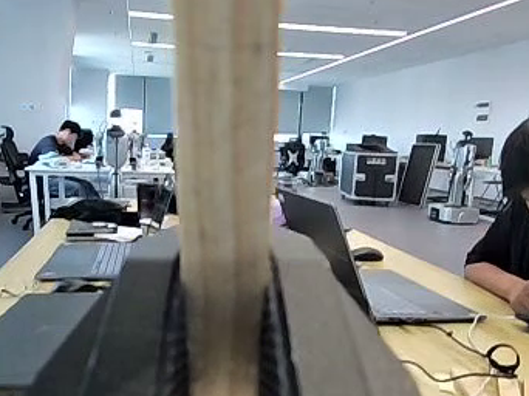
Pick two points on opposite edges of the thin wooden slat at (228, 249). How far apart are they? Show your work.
Actual size ≈ 1.4 cm
Edge pixels: (181, 248), (269, 251)
Size in the image = √((269 - 181)² + (251 - 248)²) = 88 px
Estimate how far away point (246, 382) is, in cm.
8.3
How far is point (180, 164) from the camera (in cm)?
6.6
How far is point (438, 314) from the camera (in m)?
0.93
